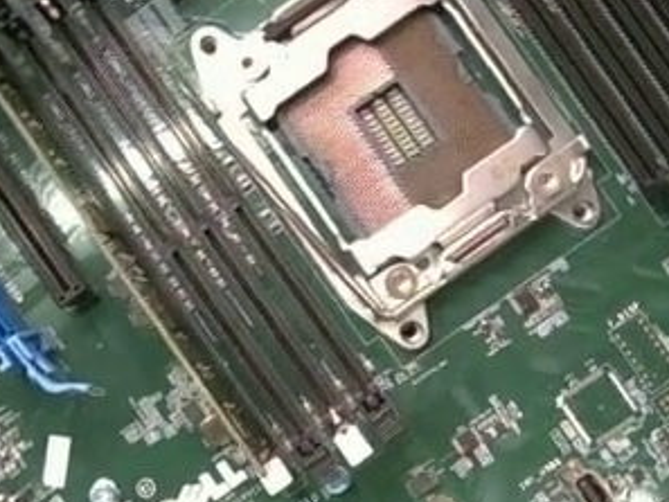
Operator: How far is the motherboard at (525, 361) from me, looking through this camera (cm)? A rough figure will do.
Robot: 24 cm
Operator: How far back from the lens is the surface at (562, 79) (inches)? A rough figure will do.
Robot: 10 in
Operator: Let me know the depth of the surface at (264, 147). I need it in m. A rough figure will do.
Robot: 0.24 m
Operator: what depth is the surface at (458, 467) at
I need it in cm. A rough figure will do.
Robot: 23 cm
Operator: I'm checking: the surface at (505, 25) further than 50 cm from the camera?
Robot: No
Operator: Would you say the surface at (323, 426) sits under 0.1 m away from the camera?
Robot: No
